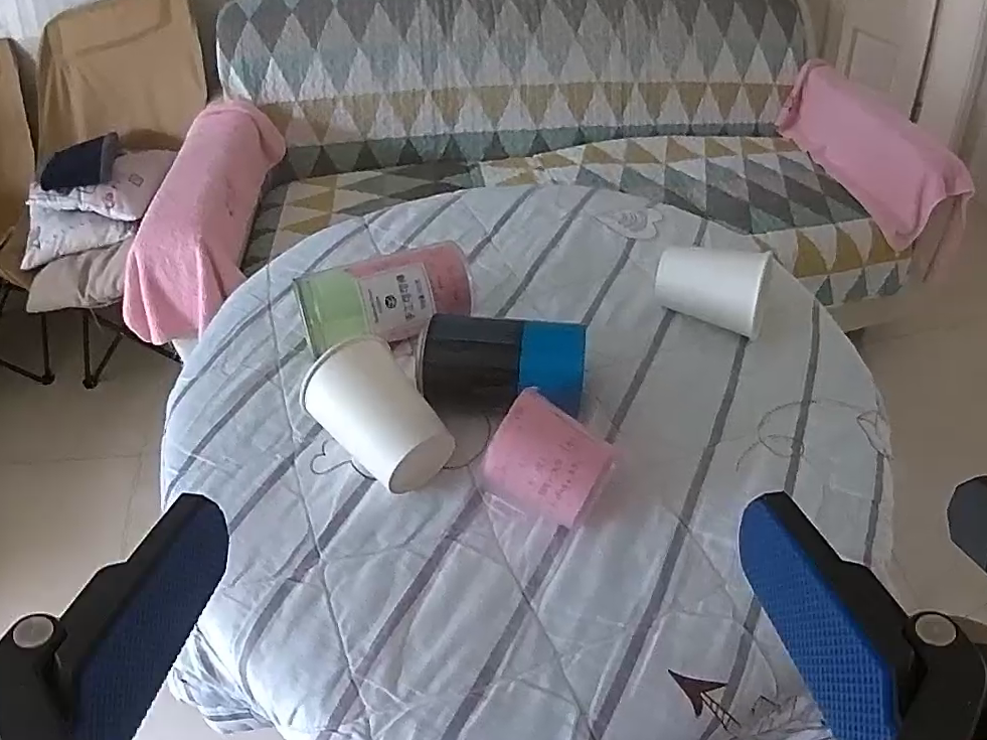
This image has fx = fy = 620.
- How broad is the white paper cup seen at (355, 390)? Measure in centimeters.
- 5.8 centimeters.
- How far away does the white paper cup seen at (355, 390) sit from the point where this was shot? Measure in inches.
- 14.7 inches.
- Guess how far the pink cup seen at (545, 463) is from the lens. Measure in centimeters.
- 33.6 centimeters.
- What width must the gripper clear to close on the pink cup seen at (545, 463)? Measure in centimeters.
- 6.5 centimeters.
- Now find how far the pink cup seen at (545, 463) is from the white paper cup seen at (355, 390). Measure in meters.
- 0.124 meters.
